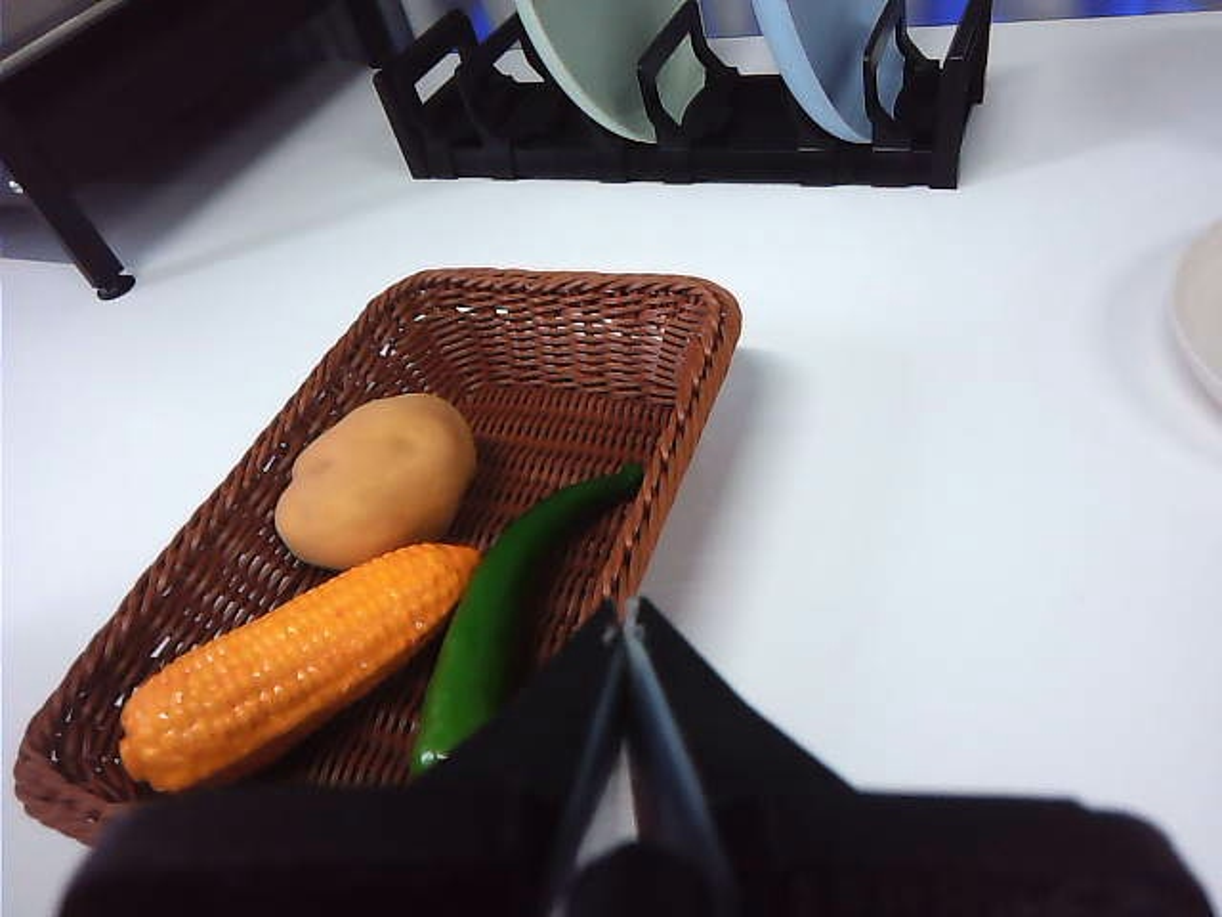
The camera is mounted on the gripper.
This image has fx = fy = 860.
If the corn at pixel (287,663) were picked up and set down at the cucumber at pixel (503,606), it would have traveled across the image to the right.
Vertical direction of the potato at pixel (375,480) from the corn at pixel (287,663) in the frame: up
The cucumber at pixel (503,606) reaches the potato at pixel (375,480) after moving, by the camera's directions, 5.6 centimetres left, 4.6 centimetres up and 3.2 centimetres forward.
